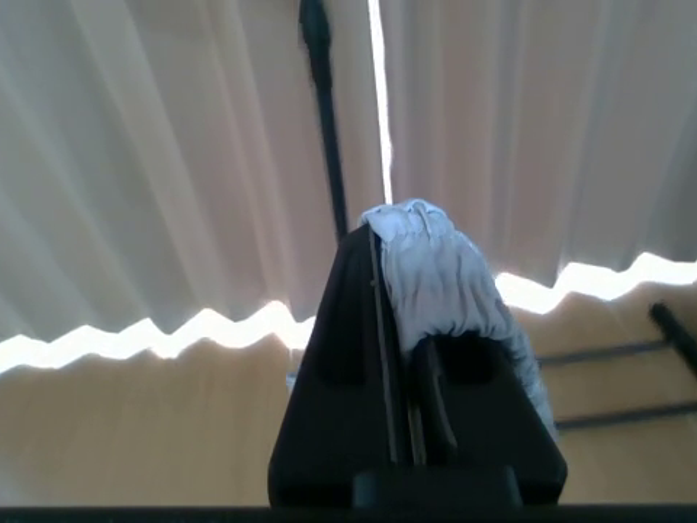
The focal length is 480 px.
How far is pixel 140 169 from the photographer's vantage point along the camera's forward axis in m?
0.98

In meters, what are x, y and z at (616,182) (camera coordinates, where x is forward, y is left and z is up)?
(1.073, -0.611, 0.181)

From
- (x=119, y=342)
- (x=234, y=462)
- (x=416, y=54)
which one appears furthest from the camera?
(x=119, y=342)

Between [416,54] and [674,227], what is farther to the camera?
[674,227]

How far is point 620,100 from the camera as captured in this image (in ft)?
3.12

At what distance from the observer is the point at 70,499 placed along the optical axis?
1005 mm

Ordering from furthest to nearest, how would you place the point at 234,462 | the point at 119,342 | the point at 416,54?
the point at 119,342 > the point at 234,462 > the point at 416,54

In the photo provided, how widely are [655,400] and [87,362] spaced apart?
4.535ft

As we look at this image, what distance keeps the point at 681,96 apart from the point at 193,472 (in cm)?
127.0

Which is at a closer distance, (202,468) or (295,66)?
(295,66)

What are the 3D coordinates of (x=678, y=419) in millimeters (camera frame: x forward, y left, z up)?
(961, -677, -323)

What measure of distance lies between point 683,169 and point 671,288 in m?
0.33

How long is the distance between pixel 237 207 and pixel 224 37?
0.35 meters

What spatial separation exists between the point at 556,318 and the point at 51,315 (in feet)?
4.27

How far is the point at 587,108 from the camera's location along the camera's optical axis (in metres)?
0.93

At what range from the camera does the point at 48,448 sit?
1.10 m

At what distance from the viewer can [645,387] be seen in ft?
3.36

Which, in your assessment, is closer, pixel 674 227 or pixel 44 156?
pixel 44 156

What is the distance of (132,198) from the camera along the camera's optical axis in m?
1.02

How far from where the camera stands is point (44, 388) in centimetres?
123.1

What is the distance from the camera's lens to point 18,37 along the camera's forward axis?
79.3 cm

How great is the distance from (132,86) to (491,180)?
2.409ft

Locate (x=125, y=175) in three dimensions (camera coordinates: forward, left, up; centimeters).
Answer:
(98.7, 46.1, 18.0)
